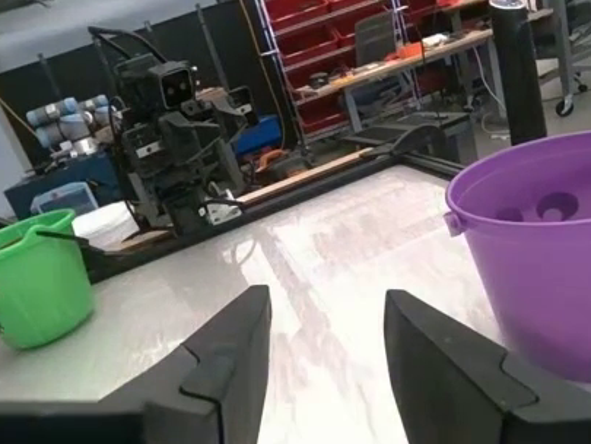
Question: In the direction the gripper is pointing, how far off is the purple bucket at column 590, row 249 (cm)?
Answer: ~12.0 cm

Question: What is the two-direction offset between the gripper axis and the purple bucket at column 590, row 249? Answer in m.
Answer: right 0.140 m and down 0.038 m

